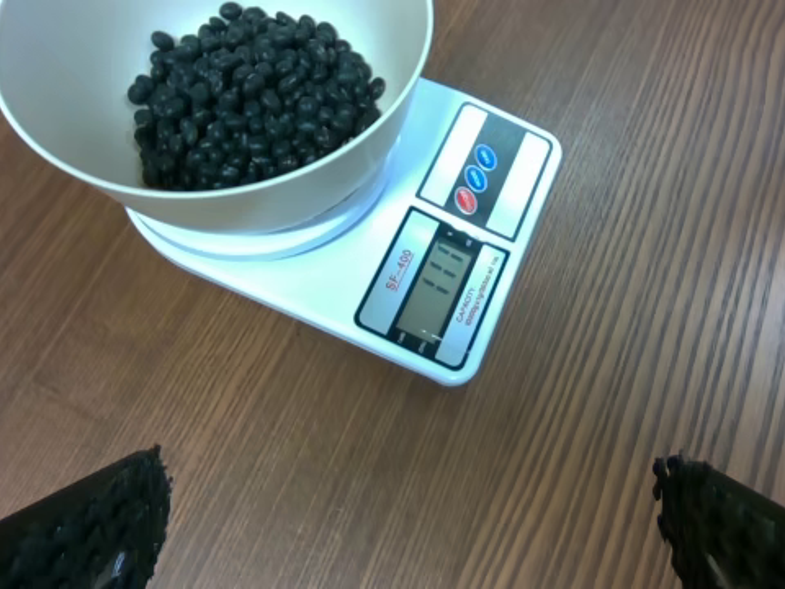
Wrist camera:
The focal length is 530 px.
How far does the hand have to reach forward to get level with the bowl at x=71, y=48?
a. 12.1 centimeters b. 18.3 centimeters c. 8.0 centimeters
b
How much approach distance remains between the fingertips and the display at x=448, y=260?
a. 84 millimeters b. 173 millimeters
b
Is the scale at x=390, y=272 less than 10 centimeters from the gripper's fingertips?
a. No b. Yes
a
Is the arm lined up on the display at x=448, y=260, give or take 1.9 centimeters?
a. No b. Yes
a
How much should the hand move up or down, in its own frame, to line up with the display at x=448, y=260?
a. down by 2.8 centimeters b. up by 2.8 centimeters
a
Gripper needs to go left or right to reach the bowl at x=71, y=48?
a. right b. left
b
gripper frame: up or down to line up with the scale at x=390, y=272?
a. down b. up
a
